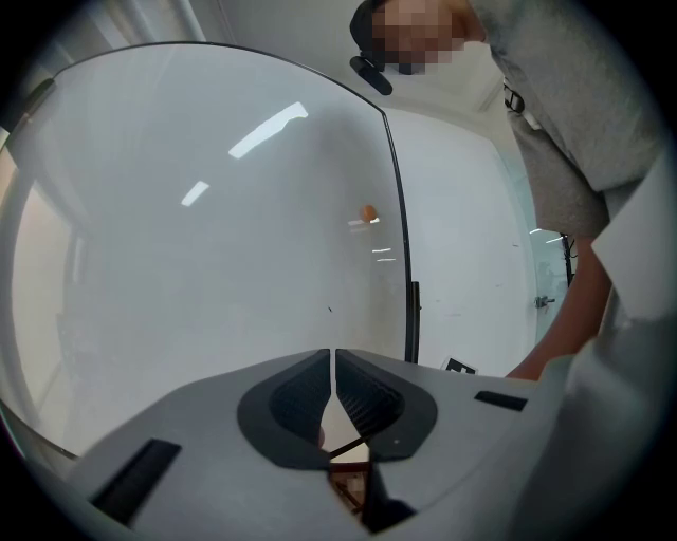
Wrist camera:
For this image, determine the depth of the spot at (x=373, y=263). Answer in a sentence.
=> The spot at (x=373, y=263) appears at a camera distance of 286 mm.
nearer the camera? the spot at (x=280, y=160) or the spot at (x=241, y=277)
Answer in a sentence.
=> Of the spot at (x=280, y=160) and the spot at (x=241, y=277), the one in front from the camera's view is the spot at (x=241, y=277).
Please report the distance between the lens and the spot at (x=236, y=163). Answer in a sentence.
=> The spot at (x=236, y=163) lies at roughly 165 mm from the camera.
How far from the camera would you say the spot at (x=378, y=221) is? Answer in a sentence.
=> The depth of the spot at (x=378, y=221) is 304 mm.
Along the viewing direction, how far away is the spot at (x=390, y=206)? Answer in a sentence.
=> The range from the camera to the spot at (x=390, y=206) is 335 mm.
